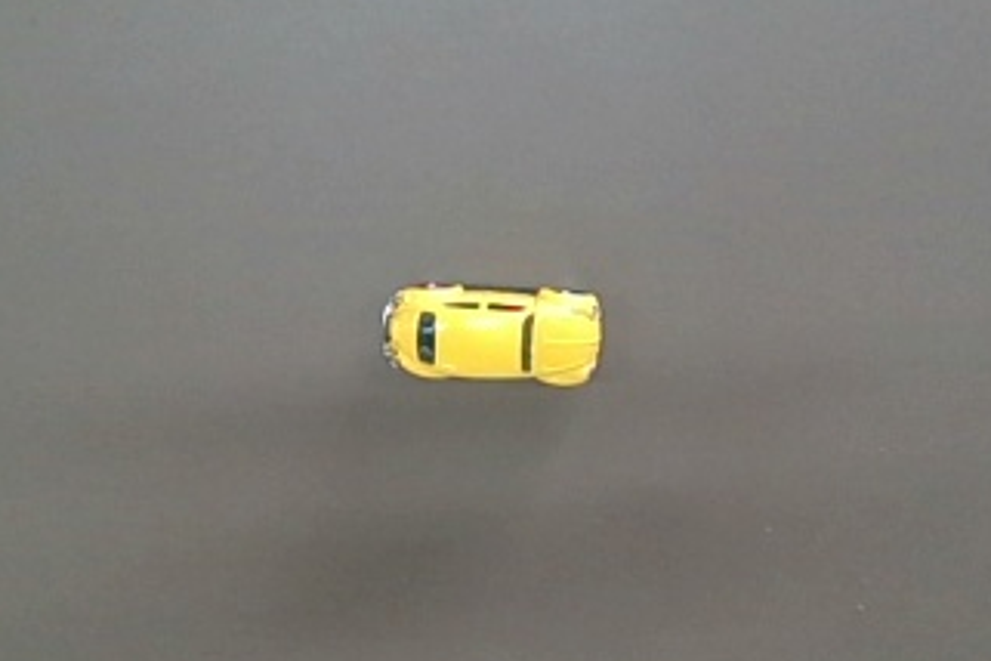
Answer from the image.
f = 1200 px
<question>how long is the yellow beetle car at (439,328) actually, not in the image
(in mm)</question>
<answer>109 millimeters</answer>
<question>Would you say the yellow beetle car at (439,328) is wider than 20 millimeters? Reply YES or NO.</question>
<answer>YES</answer>
<question>Quick one: depth of the yellow beetle car at (439,328) (mm)?</question>
<answer>591 millimeters</answer>
